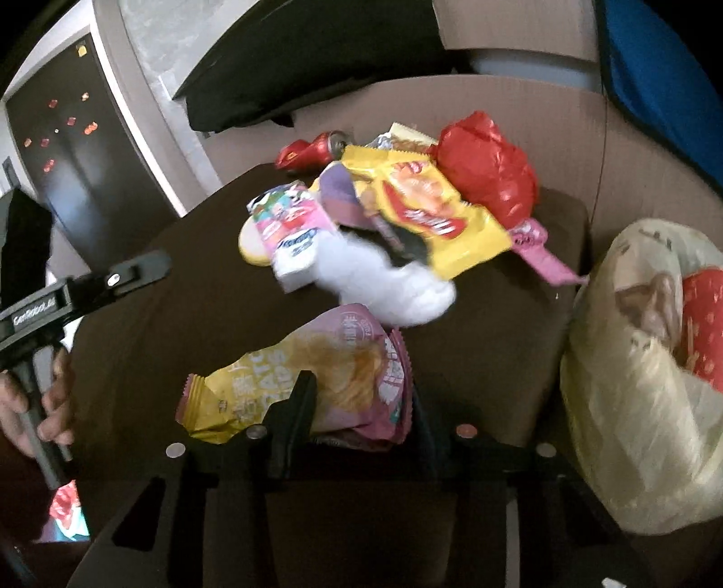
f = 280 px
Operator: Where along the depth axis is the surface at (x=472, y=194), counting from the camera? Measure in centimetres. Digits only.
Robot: 16
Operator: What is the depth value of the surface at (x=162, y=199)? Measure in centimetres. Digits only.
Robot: 169
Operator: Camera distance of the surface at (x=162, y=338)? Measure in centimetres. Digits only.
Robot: 21
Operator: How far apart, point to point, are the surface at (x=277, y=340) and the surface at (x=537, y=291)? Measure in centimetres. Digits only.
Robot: 17
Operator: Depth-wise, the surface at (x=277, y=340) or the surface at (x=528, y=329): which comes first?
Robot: surface at (x=528, y=329)
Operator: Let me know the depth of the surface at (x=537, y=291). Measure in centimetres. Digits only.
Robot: 15
